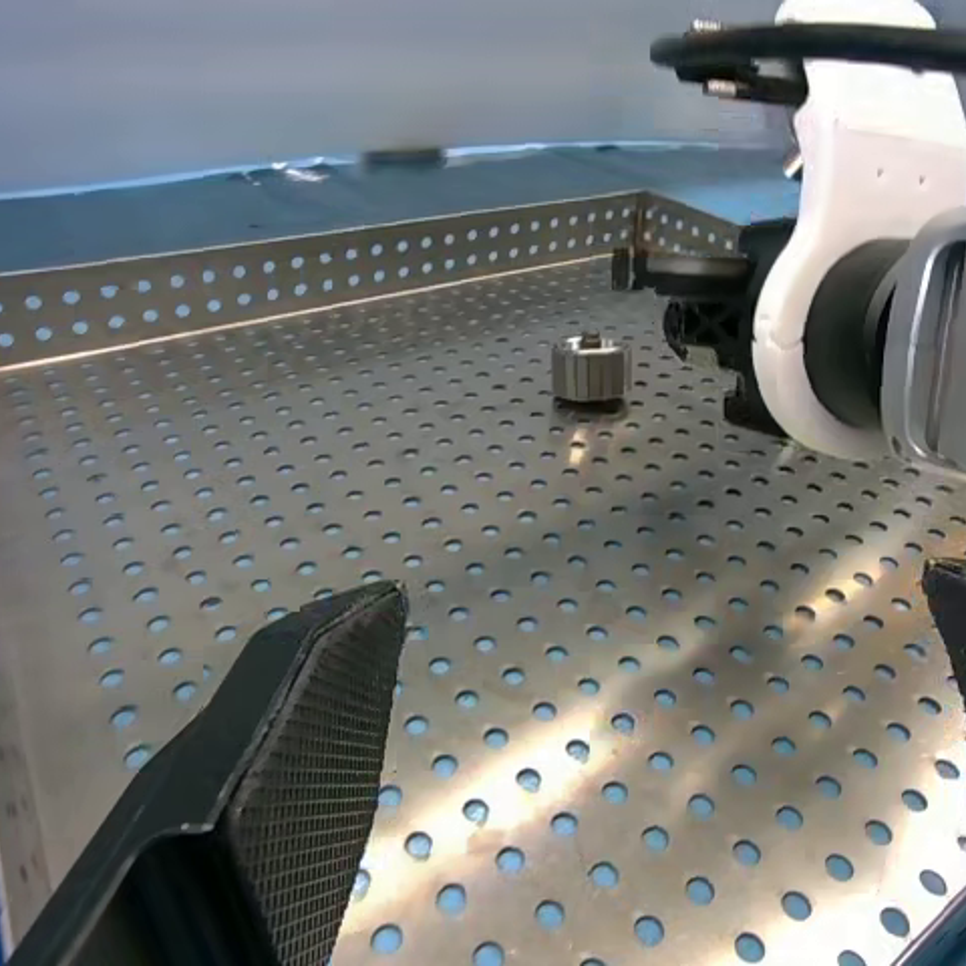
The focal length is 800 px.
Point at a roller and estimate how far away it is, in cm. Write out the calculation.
Location: (590, 367)
Edge pixels: (552, 368), (628, 368)
Apparent size = 628 - 552 = 76 px
Physical size ≈ 3.4 cm
Distance = focal length · physical size / apparent size = 800 · 3.4 / 76 = 35.8 cm
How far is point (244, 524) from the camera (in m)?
0.280
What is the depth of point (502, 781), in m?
0.203
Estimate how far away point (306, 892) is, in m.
0.071
